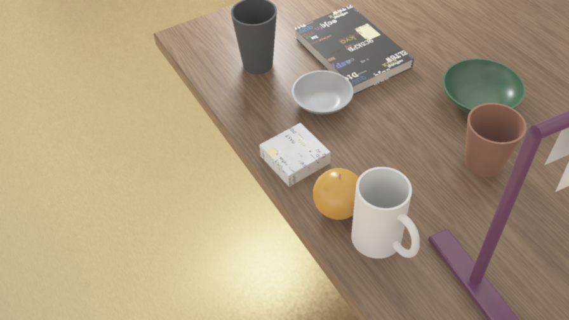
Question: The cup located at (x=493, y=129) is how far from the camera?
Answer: 89.8 cm

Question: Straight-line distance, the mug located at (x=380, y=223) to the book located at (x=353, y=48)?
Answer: 40.7 cm

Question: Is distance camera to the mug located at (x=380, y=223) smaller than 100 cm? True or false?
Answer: true

